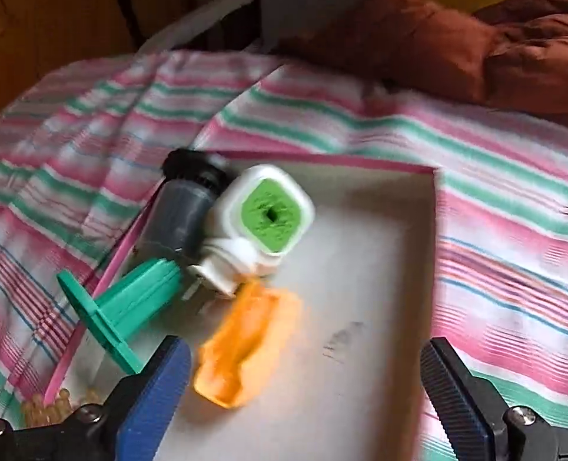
From where the picture was taken, the spot at (165, 279) is about 7.7 inches away.
Of the spot at (459, 438) and the spot at (199, 174), the more distant from the viewpoint is the spot at (199, 174).
Of the spot at (312, 343) and the spot at (80, 185), nearest the camera position is the spot at (312, 343).
Looking at the spot at (190, 293) and the spot at (365, 61), the one further back is the spot at (365, 61).
